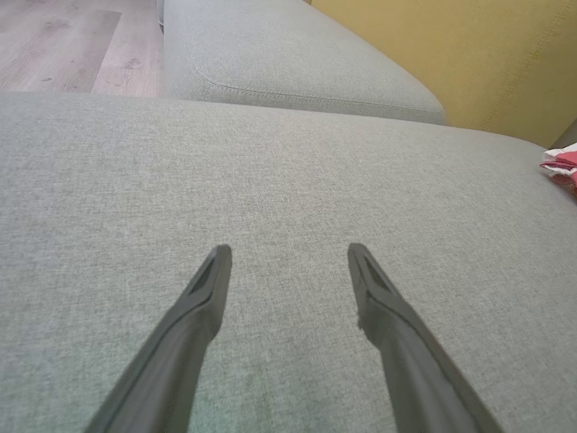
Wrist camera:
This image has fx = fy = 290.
depth of the surface at column 317, row 274
(1) 6.2 inches
(2) 9.6 inches

1

Please verify whether the lens is less than 89 inches from the surface at column 158, row 73.
(1) Yes
(2) No

1

quick q: the surface at column 152, row 157 under 5.6 inches from the cam?
(1) No
(2) Yes

1

Need to know if the surface at column 125, row 169 is further from the camera than the surface at column 365, row 177.
(1) No
(2) Yes

1

What's the distance from my viewpoint to the surface at column 137, row 42?
(1) 27.2 inches
(2) 6.3 inches
(3) 56.6 inches
(4) 13.1 inches

3

Can you measure the surface at column 125, row 169 to the surface at column 158, row 73?
(1) 435.7 inches
(2) 211.2 inches
(3) 49.6 inches
(4) 102.4 inches

3

What's the camera's distance to the surface at column 356, row 402?
(1) 15.9 inches
(2) 8.6 inches
(3) 29.5 inches
(4) 4.7 inches

4

